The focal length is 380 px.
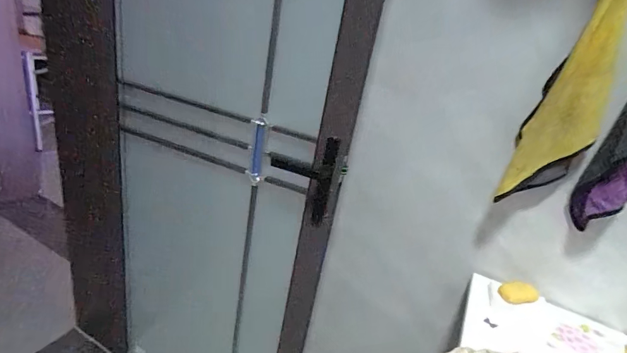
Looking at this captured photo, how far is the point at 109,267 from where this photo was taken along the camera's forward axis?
3.872 feet

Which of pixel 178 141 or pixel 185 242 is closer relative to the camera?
pixel 178 141

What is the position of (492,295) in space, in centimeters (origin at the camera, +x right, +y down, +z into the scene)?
(35.4, 23.6, 74.6)

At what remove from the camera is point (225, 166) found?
0.865 m

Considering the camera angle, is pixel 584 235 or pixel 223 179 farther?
pixel 223 179

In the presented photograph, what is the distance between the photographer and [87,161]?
3.265 feet

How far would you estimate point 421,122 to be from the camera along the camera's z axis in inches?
35.09

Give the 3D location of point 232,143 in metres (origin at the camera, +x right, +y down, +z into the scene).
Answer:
(-0.178, -0.072, 0.831)

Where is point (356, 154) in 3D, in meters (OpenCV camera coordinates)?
(0.107, -0.056, 0.943)

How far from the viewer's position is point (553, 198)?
2.368 feet

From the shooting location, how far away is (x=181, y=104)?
0.849m

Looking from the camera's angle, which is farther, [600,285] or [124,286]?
[124,286]

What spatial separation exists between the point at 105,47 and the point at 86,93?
14.4 centimetres

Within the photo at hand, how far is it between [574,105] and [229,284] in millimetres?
974

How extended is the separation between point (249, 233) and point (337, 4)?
63.8 cm

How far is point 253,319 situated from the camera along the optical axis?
117.6cm

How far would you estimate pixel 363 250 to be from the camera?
108.0cm

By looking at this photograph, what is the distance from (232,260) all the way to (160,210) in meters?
0.248

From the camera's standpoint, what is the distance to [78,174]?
1.029 meters

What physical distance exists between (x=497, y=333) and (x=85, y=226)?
3.637 feet

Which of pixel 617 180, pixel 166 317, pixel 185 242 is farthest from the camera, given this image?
pixel 166 317

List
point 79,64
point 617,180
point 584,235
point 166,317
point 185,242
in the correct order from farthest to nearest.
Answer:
point 166,317, point 185,242, point 79,64, point 584,235, point 617,180

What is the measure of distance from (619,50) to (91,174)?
1.179m
